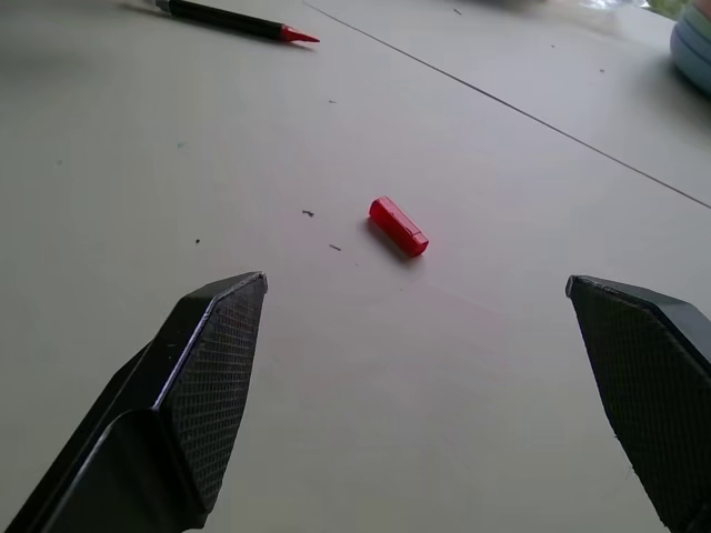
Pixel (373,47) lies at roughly 33.0 centimeters from the camera.
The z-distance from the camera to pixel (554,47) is 40.7 centimeters.
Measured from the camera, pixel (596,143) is 29.5 centimeters away.
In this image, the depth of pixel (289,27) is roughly 31.1 centimeters.
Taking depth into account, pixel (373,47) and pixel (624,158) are 19.5 centimeters apart.
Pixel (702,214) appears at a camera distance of 26.6 centimeters.
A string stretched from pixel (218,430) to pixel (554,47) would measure 46.1 centimeters.
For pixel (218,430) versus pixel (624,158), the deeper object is pixel (624,158).
